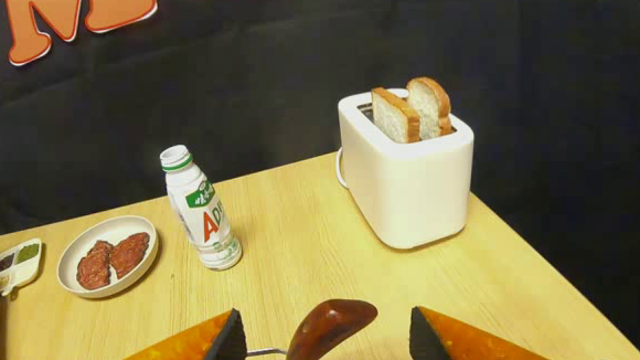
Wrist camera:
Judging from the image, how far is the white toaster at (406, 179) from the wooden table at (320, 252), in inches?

7.0 in

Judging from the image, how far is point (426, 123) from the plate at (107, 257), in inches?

21.2 in

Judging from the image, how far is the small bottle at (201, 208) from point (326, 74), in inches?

16.8 in

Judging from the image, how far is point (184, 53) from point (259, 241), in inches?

16.7 in

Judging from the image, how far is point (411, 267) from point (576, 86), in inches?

22.9 in

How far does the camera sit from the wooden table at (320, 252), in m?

0.471 m

